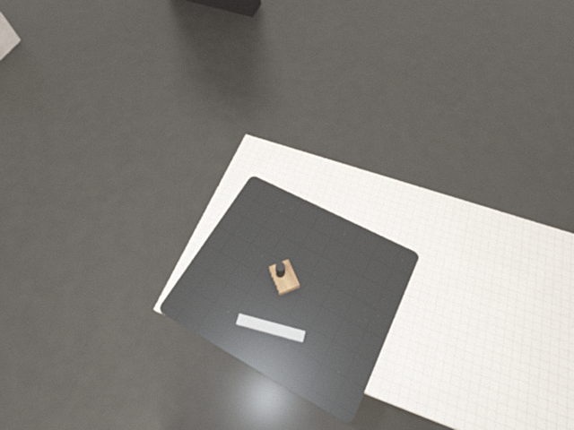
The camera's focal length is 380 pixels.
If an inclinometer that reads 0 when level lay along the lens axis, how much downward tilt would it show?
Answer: About 63°
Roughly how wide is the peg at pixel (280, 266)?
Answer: About 0.9 inches
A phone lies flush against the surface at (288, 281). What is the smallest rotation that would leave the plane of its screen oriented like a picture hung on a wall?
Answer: About 90°
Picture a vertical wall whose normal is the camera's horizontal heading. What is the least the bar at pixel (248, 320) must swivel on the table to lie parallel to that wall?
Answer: About 15°
